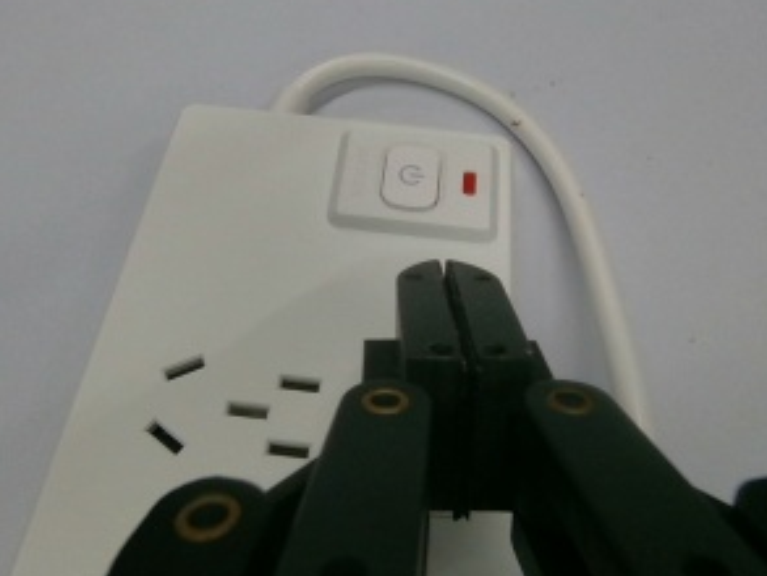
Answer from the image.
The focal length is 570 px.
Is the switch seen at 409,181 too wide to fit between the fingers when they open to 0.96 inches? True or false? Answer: False
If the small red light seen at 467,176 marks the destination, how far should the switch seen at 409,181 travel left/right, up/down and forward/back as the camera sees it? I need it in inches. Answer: 0.5 inches to the right, 0.1 inches up and 0.1 inches forward
